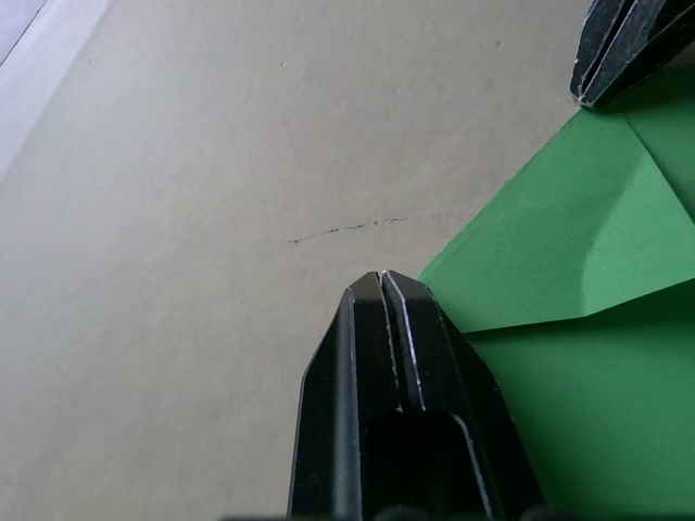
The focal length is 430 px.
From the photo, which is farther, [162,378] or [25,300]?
[25,300]

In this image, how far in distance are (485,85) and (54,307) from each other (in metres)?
0.146

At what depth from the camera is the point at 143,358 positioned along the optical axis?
0.367 ft

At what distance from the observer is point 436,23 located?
0.462 feet

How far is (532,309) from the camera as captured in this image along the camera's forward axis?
3.52 inches

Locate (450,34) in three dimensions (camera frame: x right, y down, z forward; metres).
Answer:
(0.033, -0.073, 0.137)

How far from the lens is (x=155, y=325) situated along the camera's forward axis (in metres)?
0.116

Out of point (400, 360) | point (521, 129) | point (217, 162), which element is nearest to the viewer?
point (400, 360)

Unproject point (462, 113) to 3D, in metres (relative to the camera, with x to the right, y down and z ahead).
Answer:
(0.033, -0.042, 0.123)

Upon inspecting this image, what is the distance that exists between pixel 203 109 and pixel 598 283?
136 millimetres

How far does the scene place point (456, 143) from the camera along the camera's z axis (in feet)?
0.384

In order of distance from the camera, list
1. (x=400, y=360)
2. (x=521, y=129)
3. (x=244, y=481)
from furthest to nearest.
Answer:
1. (x=521, y=129)
2. (x=244, y=481)
3. (x=400, y=360)

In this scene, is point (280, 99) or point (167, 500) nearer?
point (167, 500)

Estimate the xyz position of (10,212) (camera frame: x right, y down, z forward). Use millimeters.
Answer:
(-123, -17, 154)

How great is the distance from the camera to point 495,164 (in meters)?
0.110

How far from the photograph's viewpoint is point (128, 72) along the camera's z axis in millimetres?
175

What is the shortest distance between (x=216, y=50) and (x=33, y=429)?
0.463ft

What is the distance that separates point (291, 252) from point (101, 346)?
0.059 meters

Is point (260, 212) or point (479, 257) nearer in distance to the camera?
point (479, 257)

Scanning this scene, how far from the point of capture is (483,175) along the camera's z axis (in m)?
0.109

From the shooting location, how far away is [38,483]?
103 millimetres

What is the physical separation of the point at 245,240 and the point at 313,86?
6.0 centimetres

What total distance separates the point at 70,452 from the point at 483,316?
105 mm
